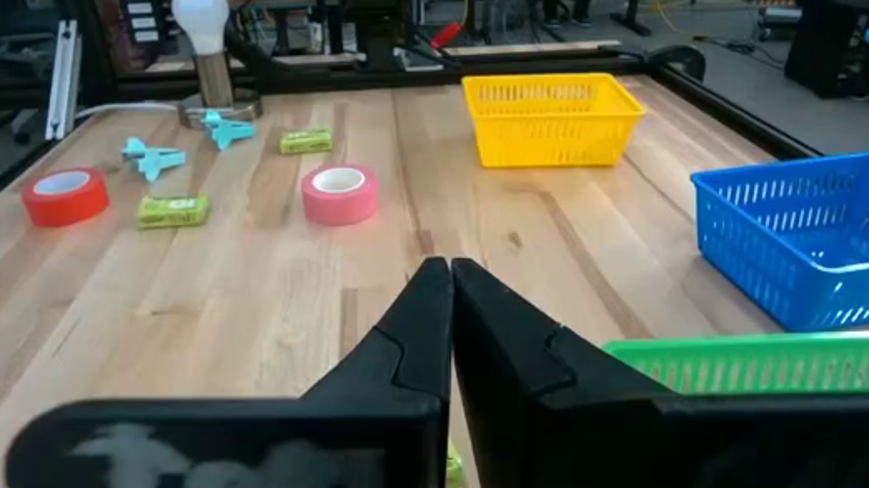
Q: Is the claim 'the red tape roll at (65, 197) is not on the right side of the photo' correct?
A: yes
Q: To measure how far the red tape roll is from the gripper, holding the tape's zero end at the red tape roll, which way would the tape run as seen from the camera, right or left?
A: right
